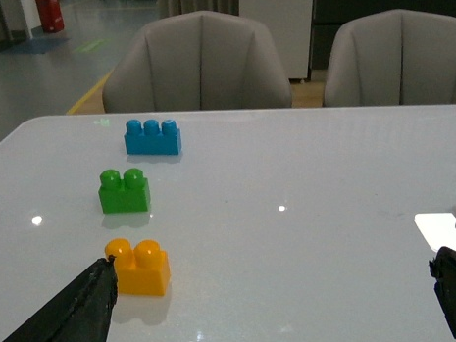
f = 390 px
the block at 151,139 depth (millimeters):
687
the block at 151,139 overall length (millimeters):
97
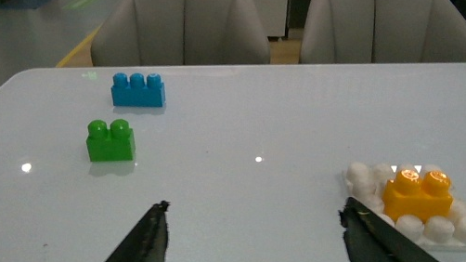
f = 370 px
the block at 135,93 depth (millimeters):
687
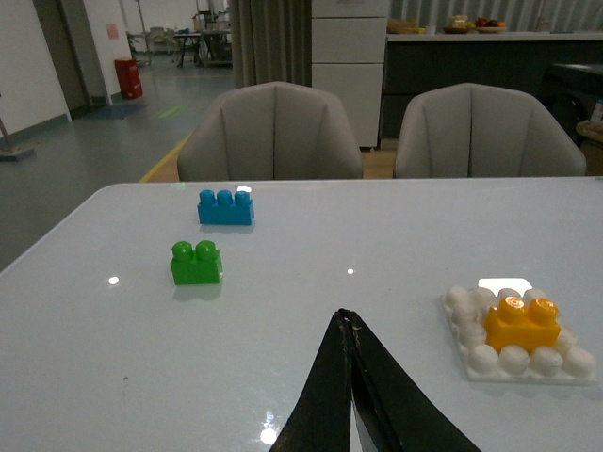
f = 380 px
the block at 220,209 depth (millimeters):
664
